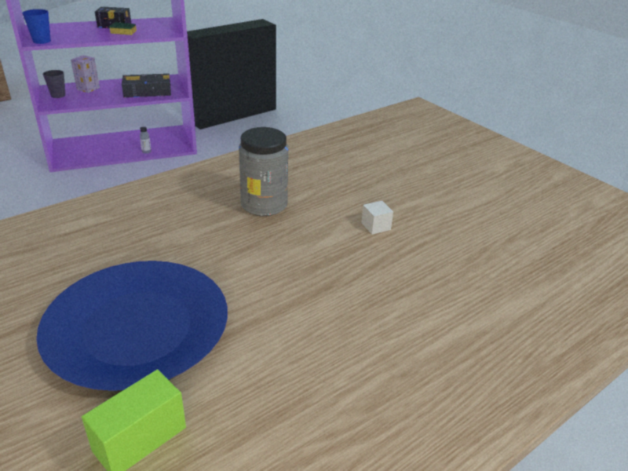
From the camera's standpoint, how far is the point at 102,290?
0.83 meters

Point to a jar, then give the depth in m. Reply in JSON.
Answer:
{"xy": [264, 171], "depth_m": 0.962}

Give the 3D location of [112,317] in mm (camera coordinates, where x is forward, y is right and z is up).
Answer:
(797, -276, -112)

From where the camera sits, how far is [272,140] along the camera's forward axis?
0.96 m

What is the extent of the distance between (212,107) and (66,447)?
7.873ft

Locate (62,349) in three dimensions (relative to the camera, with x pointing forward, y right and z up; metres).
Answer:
(0.735, -0.318, -0.144)

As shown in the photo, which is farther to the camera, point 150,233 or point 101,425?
point 150,233

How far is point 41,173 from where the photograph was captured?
248.7 cm

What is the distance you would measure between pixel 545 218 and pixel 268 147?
0.52 metres

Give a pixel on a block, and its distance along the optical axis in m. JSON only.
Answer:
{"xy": [135, 421], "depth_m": 0.594}

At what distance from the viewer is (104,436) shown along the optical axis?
0.58m

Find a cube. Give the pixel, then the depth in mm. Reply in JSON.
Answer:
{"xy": [377, 217], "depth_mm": 972}

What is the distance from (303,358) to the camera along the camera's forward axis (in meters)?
0.76

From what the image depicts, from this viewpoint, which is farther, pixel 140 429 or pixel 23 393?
pixel 23 393

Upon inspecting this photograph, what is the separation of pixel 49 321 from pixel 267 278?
0.30 meters

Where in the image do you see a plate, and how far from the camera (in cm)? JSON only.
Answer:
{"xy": [132, 324], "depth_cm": 78.7}

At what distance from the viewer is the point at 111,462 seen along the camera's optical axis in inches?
23.37

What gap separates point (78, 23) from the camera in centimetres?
245.8

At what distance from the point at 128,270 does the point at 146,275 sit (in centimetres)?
2.9

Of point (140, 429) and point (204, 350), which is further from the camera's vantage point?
point (204, 350)

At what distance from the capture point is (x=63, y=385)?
70.6 centimetres
